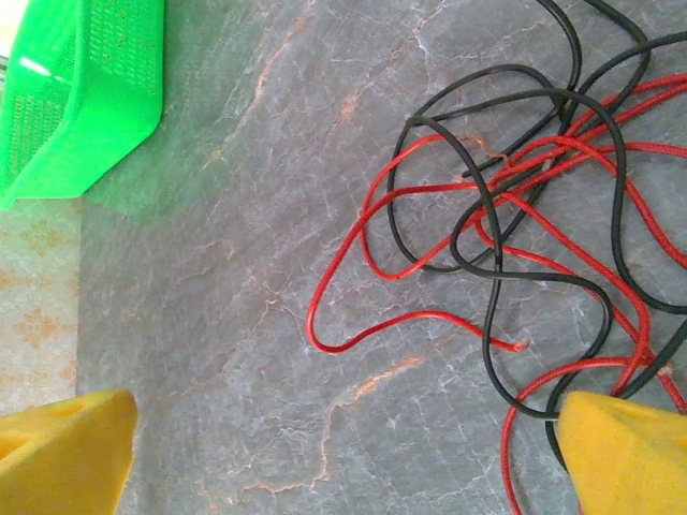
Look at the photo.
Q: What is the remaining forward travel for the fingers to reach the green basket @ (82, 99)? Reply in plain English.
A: 33.8 centimeters from the fingertips.
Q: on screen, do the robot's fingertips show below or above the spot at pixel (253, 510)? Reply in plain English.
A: In the camera image, the robot's fingertips are above the spot at pixel (253, 510).
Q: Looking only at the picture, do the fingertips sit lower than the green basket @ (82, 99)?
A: Yes.
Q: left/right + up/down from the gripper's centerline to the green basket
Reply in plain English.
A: 24.6 centimeters to the left and 3.3 centimeters up should do it.
